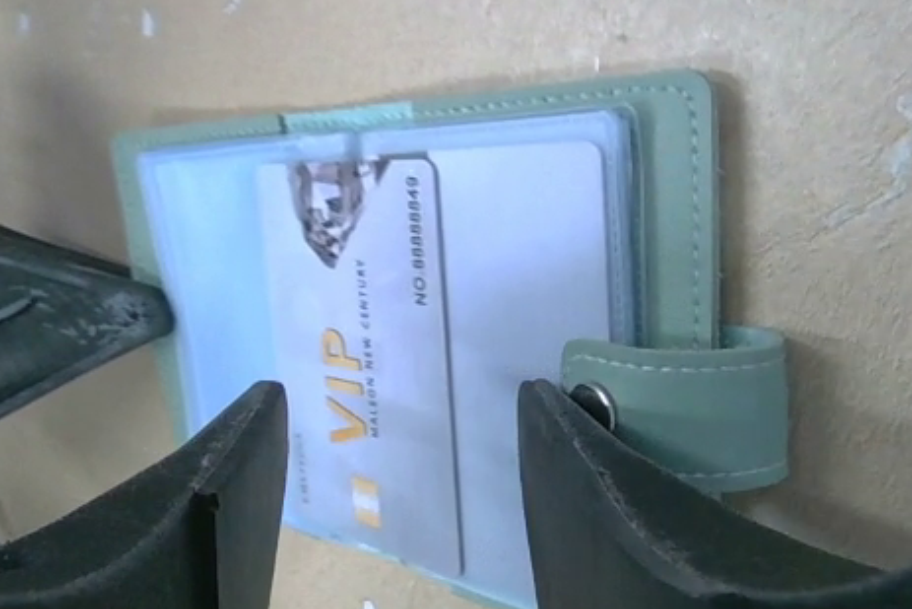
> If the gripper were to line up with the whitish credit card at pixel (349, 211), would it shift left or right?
Left.
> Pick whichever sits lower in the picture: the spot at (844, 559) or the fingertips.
The spot at (844, 559).
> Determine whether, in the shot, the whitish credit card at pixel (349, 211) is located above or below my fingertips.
Above.
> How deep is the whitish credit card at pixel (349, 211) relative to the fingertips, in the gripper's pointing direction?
~44 mm.
